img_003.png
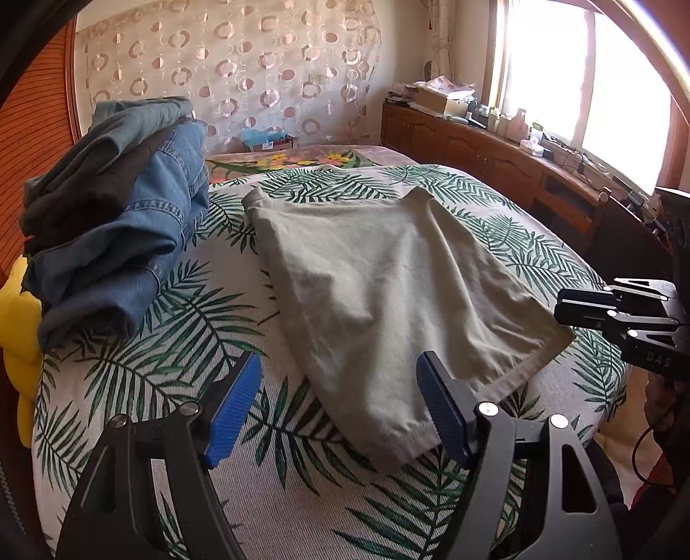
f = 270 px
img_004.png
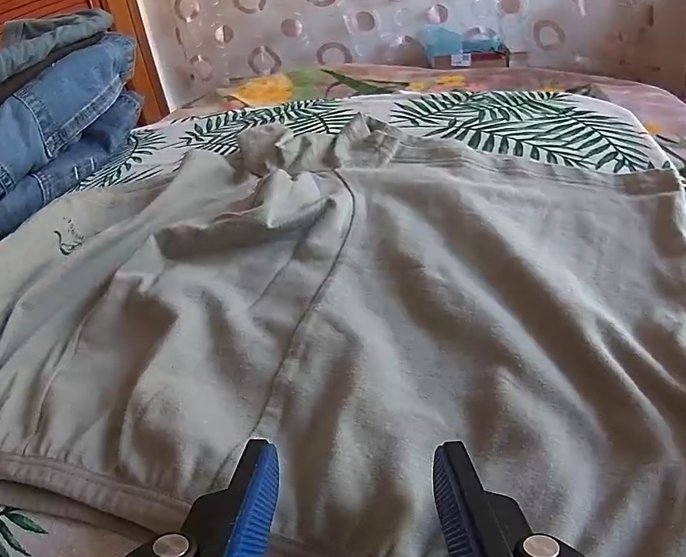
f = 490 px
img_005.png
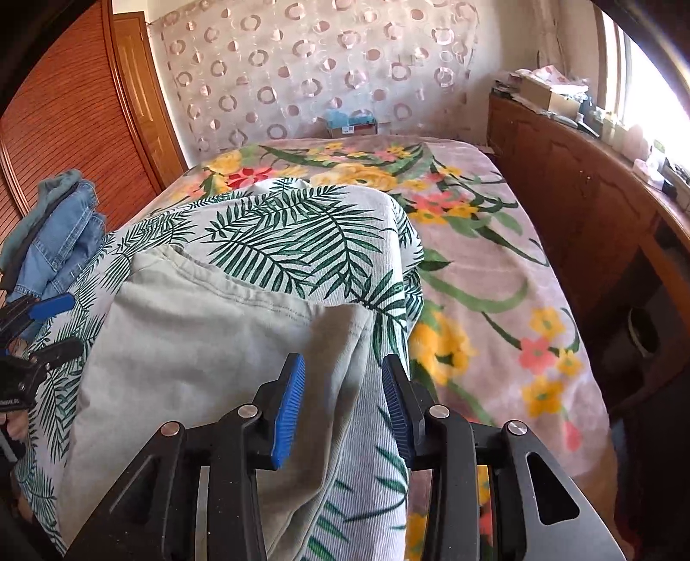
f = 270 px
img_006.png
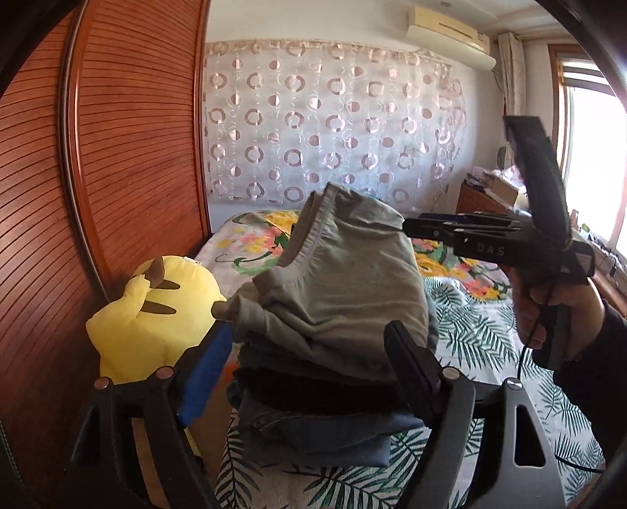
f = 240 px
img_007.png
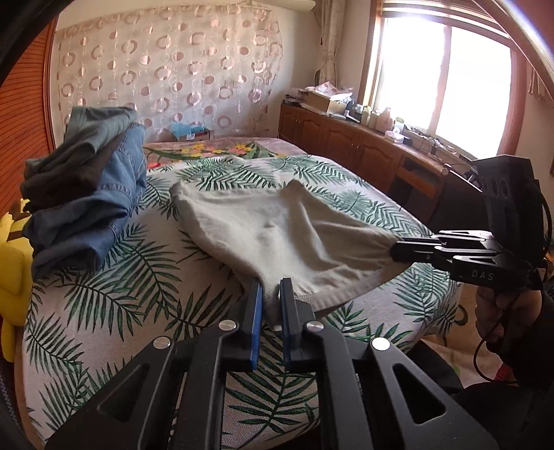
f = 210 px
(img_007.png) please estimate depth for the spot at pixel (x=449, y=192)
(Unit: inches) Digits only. 24.3
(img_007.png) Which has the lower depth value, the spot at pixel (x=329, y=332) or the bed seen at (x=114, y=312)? spot at pixel (x=329, y=332)
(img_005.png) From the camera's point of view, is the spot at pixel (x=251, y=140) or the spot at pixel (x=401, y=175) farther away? spot at pixel (x=251, y=140)
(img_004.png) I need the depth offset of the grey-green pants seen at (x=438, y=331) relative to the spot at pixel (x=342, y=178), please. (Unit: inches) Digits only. -4.0
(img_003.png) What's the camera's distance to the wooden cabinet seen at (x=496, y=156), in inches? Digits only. 44.7
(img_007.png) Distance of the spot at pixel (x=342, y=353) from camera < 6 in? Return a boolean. True
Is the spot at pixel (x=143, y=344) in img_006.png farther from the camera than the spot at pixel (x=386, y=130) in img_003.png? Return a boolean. False
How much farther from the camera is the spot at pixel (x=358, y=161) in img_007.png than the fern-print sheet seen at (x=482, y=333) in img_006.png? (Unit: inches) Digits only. 43.8
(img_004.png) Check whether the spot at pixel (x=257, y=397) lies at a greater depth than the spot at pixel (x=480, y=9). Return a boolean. False
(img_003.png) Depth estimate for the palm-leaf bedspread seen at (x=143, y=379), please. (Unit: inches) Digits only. 5.7
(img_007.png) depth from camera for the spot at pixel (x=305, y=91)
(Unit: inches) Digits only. 68.3
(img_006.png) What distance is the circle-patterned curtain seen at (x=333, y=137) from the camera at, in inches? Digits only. 67.9
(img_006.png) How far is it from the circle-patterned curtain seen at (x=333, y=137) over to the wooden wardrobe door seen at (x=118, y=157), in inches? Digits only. 63.7
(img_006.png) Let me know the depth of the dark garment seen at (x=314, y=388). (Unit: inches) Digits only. 6.2
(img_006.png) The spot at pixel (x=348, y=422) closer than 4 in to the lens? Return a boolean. False
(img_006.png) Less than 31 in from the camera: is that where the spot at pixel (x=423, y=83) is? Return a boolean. False
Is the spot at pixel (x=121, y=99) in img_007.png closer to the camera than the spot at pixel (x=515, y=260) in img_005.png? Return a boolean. False
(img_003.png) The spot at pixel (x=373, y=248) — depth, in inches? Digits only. 9.4
